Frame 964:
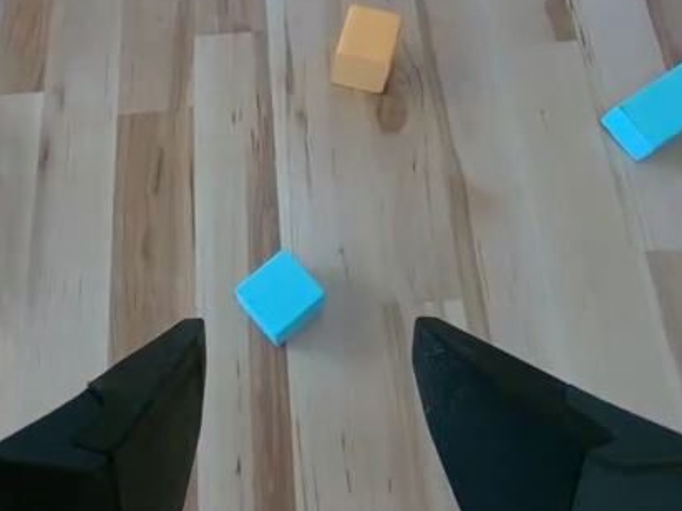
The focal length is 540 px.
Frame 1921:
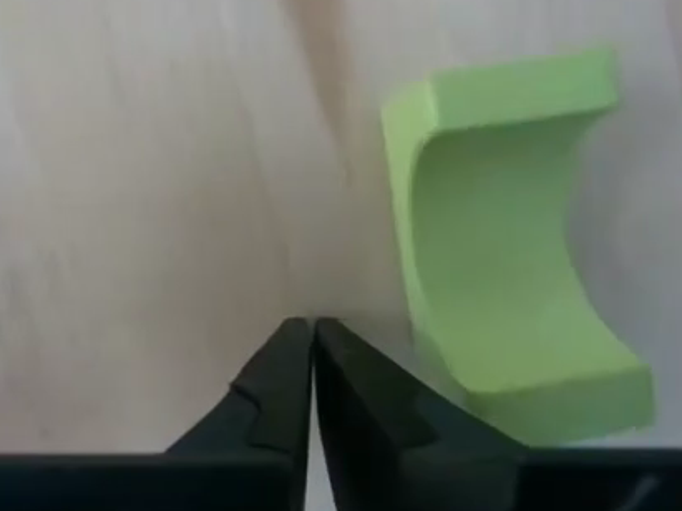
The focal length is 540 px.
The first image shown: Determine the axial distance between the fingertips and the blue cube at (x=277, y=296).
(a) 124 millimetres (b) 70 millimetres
(a) 124 millimetres
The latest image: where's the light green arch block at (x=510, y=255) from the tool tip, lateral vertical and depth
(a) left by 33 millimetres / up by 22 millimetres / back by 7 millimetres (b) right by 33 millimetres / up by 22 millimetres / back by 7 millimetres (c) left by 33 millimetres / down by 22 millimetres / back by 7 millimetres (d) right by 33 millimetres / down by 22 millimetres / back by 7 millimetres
(b) right by 33 millimetres / up by 22 millimetres / back by 7 millimetres
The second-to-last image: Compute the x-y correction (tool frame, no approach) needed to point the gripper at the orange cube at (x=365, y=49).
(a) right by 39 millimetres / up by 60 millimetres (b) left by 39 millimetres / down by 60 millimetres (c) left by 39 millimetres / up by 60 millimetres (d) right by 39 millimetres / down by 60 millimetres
(a) right by 39 millimetres / up by 60 millimetres
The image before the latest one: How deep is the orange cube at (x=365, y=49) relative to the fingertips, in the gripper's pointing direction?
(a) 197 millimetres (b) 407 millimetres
(a) 197 millimetres
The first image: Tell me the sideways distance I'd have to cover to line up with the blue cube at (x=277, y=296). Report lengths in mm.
Left by 6 millimetres
